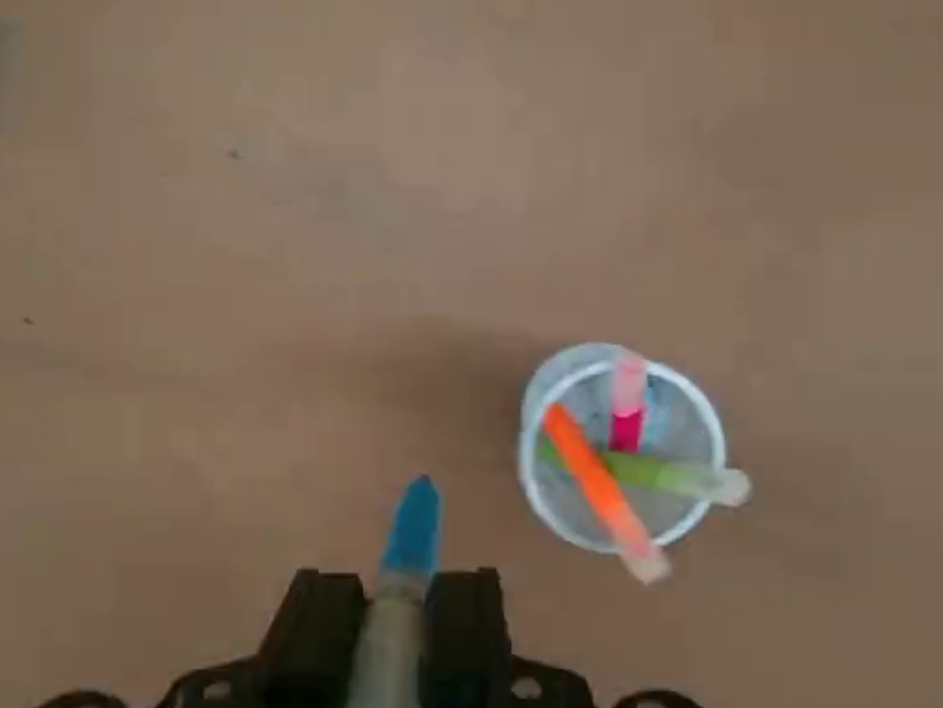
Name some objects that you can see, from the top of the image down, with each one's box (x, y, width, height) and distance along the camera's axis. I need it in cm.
clear plastic cup: [519, 343, 207, 211]; 33.2 cm
pink marker: [610, 354, 37, 100]; 30.1 cm
orange marker: [543, 404, 128, 180]; 31.0 cm
green marker: [537, 437, 215, 69]; 31.8 cm

